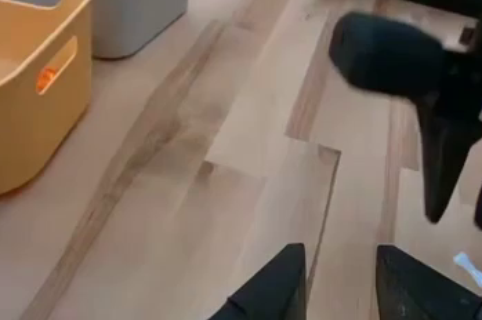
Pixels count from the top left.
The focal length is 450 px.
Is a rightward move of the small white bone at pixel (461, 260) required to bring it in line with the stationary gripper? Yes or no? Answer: no
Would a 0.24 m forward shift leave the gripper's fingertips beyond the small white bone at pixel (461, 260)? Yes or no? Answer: yes
